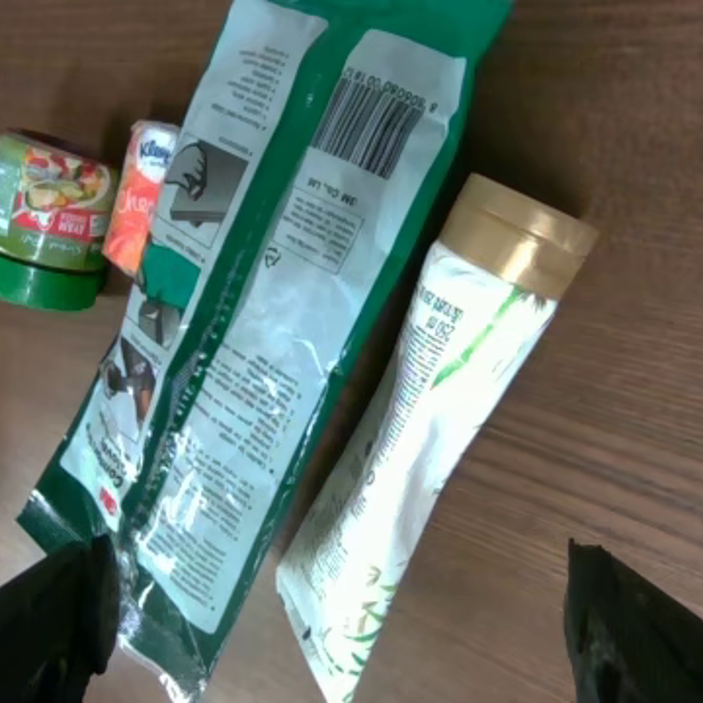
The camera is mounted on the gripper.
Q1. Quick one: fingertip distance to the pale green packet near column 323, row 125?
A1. Around 0.182 m, I'd say.

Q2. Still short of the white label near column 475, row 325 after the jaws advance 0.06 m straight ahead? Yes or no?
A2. Yes

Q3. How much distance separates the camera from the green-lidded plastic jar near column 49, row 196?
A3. Its depth is about 0.317 m.

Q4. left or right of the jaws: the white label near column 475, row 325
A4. My answer: right.

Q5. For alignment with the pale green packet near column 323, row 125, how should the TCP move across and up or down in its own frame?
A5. Move 0.002 m left and 0.049 m up.

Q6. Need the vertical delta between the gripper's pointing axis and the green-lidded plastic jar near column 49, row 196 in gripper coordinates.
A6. That's 0.010 m up, gripper frame.

